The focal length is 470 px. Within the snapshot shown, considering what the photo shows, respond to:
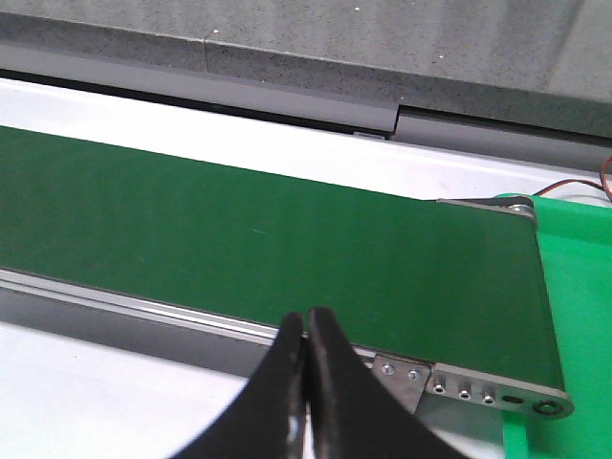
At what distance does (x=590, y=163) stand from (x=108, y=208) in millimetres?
511

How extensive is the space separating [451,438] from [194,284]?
0.201m

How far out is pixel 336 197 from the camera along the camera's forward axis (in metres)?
0.388

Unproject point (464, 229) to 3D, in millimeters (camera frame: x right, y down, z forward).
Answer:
(125, 9, 366)

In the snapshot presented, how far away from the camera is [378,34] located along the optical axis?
568mm

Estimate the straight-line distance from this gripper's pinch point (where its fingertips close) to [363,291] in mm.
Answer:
207

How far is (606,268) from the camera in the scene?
1.422ft

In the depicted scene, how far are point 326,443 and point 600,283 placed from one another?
43.8cm

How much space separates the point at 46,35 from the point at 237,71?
0.235 metres

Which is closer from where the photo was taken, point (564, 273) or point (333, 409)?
point (333, 409)

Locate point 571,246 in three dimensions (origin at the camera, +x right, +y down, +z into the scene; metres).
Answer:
(0.255, 0.026, 0.452)

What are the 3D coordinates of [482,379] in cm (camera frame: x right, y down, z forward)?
(10.4, 9.3, 27.4)

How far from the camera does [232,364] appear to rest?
1.100 feet

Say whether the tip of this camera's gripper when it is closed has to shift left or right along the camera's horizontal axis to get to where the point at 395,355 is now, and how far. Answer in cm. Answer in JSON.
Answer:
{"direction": "right", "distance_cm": 5.3}

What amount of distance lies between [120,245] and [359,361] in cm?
28.7

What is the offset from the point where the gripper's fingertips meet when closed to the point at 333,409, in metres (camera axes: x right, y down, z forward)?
(0.002, -0.003, -0.044)

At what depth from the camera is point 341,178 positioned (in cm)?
51.6

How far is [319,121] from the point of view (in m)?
0.587

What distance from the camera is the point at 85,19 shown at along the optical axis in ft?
1.826

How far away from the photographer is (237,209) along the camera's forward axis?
1.217ft

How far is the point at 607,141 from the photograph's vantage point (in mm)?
520

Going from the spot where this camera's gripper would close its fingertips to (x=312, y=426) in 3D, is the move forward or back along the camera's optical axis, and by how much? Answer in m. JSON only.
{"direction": "back", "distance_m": 0.020}

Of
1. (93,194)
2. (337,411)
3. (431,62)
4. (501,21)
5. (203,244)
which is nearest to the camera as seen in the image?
(337,411)

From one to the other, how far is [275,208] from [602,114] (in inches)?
14.06

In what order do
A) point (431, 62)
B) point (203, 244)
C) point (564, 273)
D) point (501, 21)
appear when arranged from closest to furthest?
point (203, 244) → point (564, 273) → point (431, 62) → point (501, 21)

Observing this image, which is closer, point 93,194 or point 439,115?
point 93,194

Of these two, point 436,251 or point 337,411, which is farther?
point 436,251
